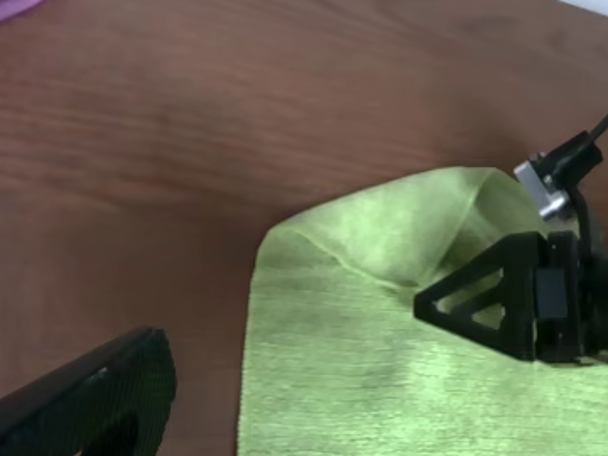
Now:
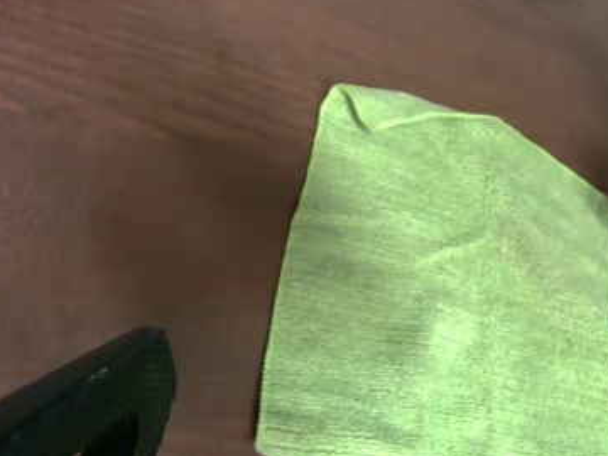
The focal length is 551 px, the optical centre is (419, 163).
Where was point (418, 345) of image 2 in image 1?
[394, 387]
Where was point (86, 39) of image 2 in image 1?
[24, 121]
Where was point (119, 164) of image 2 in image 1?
[68, 243]
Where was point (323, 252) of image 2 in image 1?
[287, 307]
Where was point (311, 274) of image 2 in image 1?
[277, 331]
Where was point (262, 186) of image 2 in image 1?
[218, 245]
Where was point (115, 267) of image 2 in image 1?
[73, 349]
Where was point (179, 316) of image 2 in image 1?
hidden
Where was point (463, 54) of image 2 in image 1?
[410, 87]
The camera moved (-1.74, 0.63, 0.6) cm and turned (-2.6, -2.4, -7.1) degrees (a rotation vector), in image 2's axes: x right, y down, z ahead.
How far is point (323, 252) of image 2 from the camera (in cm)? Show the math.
Same point in image 1: (287, 307)
Lens distortion: small
Corrected for the turn = (287, 307) rotated by (2.6, 2.4, 7.1) degrees = (297, 264)
Shift in x = 297 - 323 = -26 px
Pixels from centre = 297 - 419 = -122 px
Depth = (focal length * move right - pixels from centre * move ahead) / shift = (551 * (-1.74) - (-122) * 0.6) / (-26) = (-958.74 - (-73.2)) / (-26) = -885.54 / (-26) = 34.1 cm
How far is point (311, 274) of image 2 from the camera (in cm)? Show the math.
Same point in image 1: (277, 331)
Lens distortion: small
Corrected for the turn = (277, 331) rotated by (2.6, 2.4, 7.1) degrees = (285, 286)
Shift in x = 285 - 311 = -26 px
Pixels from centre = 285 - 419 = -134 px
Depth = (focal length * move right - pixels from centre * move ahead) / shift = (551 * (-1.74) - (-134) * 0.6) / (-26) = (-958.74 - (-80.4)) / (-26) = -878.34 / (-26) = 33.8 cm
